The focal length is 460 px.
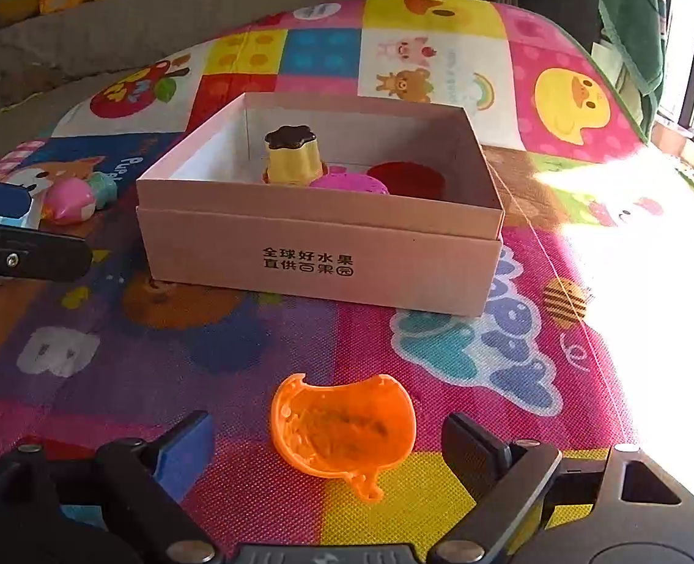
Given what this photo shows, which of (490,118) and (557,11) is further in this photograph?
(557,11)

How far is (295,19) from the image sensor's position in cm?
57.7

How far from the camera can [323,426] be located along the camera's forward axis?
15.3 cm

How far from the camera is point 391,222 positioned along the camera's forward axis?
22.6 centimetres

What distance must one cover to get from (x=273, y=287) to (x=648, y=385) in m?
0.226

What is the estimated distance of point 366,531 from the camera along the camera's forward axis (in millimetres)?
153

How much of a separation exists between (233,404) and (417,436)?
0.275ft

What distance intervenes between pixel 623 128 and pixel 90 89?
1.286 m

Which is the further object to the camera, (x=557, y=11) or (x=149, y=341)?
(x=557, y=11)

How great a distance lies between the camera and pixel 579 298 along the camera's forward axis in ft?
0.898

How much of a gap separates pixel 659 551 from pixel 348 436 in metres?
0.117

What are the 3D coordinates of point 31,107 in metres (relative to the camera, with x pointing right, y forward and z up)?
(-0.889, 1.006, 0.517)

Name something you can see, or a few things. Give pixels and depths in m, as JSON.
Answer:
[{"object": "pink cardboard box", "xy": [320, 257], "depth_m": 0.240}, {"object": "orange duck-shaped mould", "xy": [342, 432], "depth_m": 0.153}, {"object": "pink ball toy", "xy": [69, 200], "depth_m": 0.304}, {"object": "red lid", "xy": [408, 178], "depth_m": 0.362}]

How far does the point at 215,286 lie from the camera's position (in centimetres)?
26.3

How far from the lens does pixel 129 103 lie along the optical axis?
1.676ft

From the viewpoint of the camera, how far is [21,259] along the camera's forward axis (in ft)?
0.446

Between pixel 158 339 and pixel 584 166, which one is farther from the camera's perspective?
pixel 584 166

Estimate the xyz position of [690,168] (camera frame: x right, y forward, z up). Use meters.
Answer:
(1.932, 1.967, 0.667)
